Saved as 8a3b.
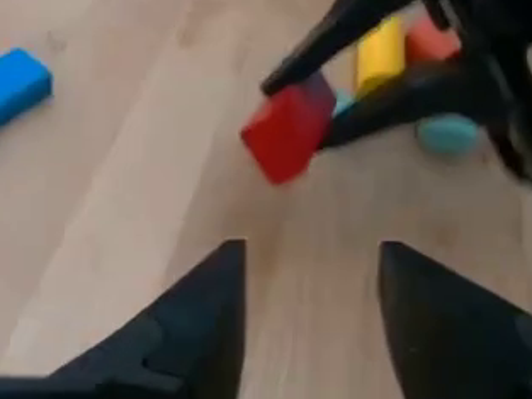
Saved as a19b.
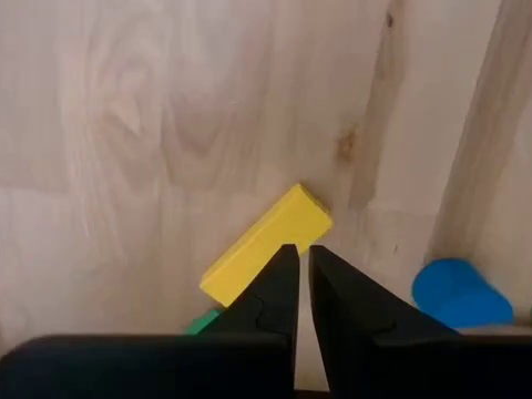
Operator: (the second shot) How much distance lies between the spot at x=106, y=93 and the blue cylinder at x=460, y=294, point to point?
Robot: Approximately 7.2 inches.
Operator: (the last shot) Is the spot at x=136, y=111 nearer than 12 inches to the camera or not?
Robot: yep
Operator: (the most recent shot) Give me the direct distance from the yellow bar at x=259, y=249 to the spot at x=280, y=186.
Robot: ~1.3 inches
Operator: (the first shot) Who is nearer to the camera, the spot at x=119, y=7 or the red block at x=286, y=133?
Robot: the red block at x=286, y=133
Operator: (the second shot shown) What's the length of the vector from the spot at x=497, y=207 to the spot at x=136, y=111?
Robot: roughly 7.1 inches
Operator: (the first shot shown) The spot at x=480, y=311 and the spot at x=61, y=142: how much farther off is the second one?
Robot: By about 7.4 inches.
